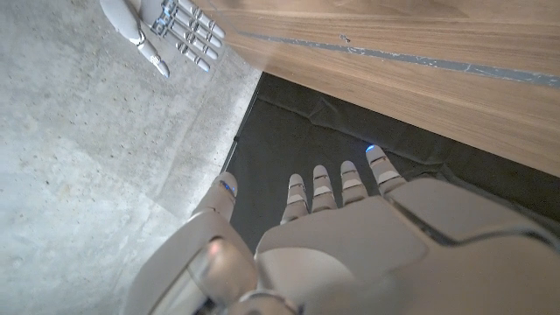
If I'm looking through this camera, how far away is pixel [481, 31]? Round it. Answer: The camera is 23 centimetres from pixel [481, 31].
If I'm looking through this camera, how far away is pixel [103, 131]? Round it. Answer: The camera is 73 centimetres from pixel [103, 131].
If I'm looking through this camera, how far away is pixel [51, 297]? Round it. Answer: The camera is 90 centimetres from pixel [51, 297].
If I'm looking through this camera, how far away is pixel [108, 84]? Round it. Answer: The camera is 68 centimetres from pixel [108, 84].
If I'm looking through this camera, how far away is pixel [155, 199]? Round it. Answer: The camera is 98 centimetres from pixel [155, 199].
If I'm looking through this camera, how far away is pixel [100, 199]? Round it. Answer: The camera is 83 centimetres from pixel [100, 199].
